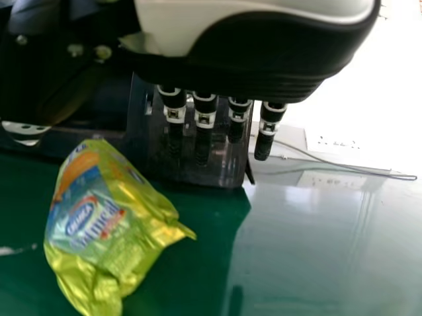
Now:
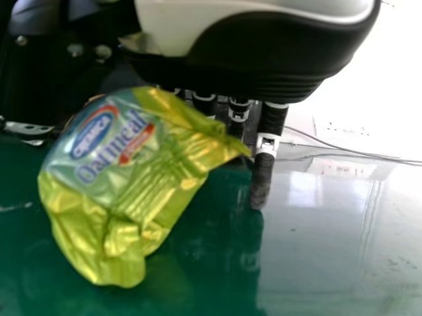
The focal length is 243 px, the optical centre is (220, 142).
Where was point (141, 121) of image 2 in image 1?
[115, 207]
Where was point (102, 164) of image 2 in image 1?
[88, 240]
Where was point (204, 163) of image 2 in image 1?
[162, 239]
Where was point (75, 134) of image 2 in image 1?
[67, 217]
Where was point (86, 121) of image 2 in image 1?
[74, 208]
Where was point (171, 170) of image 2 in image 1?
[139, 243]
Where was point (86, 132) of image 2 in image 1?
[75, 216]
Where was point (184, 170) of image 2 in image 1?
[149, 242]
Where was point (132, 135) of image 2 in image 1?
[109, 216]
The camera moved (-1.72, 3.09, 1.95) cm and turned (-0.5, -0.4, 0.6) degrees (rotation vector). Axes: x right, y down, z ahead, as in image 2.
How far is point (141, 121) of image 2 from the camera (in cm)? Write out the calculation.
In image 1: (115, 207)
Lens distortion: too large to triangulate
Depth by eye ≈ 6.6 cm
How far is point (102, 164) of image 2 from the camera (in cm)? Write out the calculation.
In image 1: (88, 240)
Lens distortion: too large to triangulate
Depth by eye ≈ 6.2 cm
